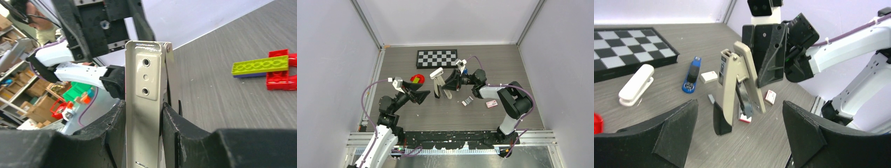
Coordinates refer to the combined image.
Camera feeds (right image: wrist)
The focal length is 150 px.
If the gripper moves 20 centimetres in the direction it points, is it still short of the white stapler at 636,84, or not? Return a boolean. False
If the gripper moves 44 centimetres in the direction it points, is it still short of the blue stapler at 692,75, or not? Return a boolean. False
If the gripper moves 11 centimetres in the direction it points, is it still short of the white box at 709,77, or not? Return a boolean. True
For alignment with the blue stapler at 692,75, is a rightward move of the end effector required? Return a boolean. False
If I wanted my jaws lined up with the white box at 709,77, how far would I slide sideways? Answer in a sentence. With respect to the gripper tips, the lateral displacement of the white box at 709,77 is 11.0 centimetres to the left.
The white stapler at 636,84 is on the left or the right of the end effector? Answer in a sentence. Measured against the claw, the white stapler at 636,84 lies left.
